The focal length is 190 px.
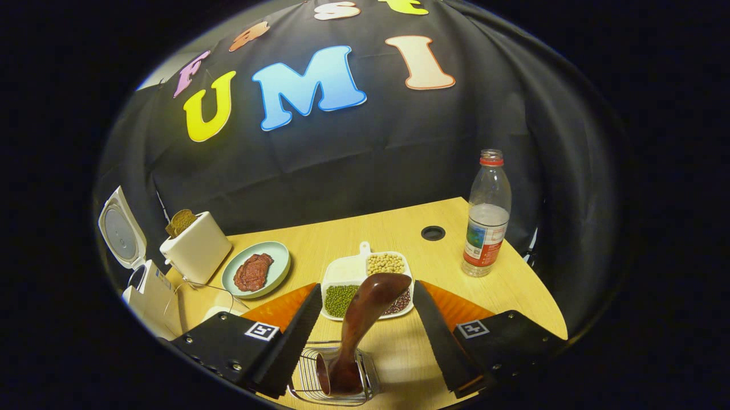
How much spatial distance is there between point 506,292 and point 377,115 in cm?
55.8

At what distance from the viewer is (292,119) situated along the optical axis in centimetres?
45.2

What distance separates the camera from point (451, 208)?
1.510ft

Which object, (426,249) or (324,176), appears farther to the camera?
(324,176)

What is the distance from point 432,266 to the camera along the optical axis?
11.81 inches

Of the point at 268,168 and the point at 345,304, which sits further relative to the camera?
the point at 268,168

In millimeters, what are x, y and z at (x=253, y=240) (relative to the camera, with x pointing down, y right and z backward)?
(117, -369, -512)

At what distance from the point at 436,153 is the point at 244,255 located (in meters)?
0.65

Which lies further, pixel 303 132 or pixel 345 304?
pixel 303 132

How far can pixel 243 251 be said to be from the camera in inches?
16.18

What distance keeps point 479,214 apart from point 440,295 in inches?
6.30

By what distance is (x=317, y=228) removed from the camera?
0.51 metres

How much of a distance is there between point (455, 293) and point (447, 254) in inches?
3.85

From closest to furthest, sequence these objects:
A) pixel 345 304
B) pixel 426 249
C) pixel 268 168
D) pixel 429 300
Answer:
pixel 429 300 → pixel 345 304 → pixel 426 249 → pixel 268 168

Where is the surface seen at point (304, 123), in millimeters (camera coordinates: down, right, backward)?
(-285, -180, -459)

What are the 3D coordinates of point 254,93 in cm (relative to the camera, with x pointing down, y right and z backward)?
(-43.5, -37.1, -39.9)

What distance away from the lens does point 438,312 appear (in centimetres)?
8.8

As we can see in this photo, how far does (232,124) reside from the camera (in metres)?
0.44

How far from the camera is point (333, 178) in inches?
20.85

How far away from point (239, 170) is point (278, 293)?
1.573 feet

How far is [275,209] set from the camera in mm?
572

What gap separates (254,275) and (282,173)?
1.155 feet

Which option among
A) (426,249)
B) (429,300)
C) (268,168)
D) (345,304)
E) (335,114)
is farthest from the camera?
(268,168)
